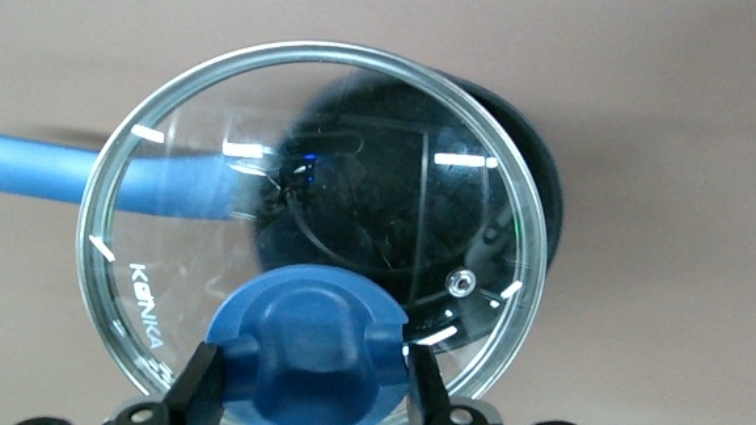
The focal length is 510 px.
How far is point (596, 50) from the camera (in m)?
0.32
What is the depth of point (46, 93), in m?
0.34
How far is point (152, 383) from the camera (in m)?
0.19
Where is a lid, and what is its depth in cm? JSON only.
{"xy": [326, 156], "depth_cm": 19.1}
